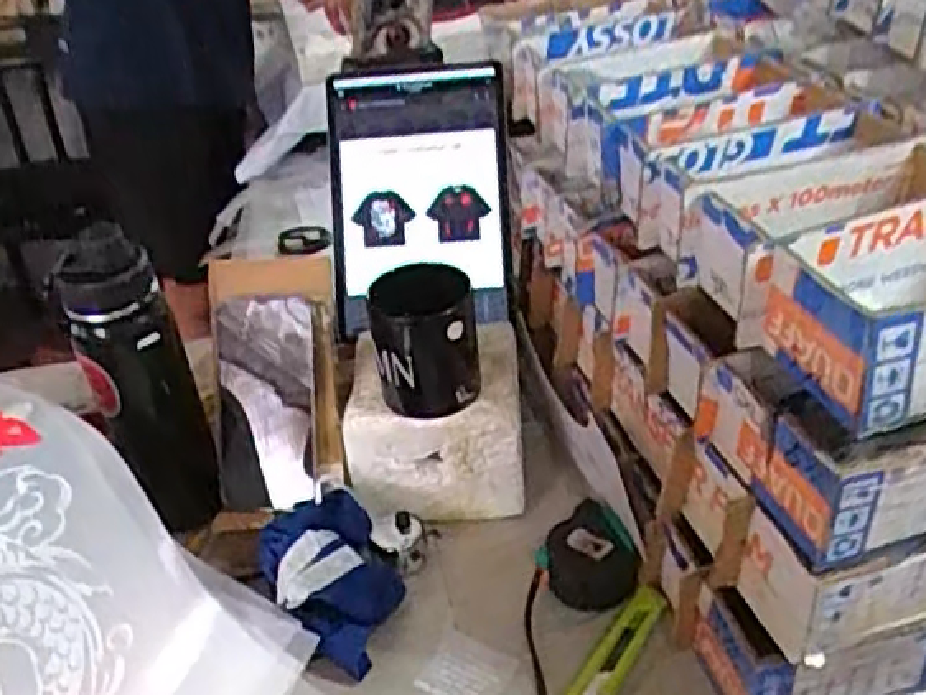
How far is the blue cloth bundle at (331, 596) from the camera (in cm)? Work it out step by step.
Opposite edges: (277, 512), (367, 673)
Physical size ≈ 13.8 cm
Apparent size = √((367 − 277)² + (673 − 512)²) = 184 px
Focal length ≈ 980 px
Distance from the camera = focal length × physical size / apparent size = 980 × 13.8 / 184 = 73.5 cm
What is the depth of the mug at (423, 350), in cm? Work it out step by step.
Opposite edges: (423, 262), (423, 418)
Physical size ≈ 12.3 cm
Apparent size = 418 − 262 = 156 px
Distance from the camera = focal length × physical size / apparent size = 980 × 12.3 / 156 = 77.3 cm
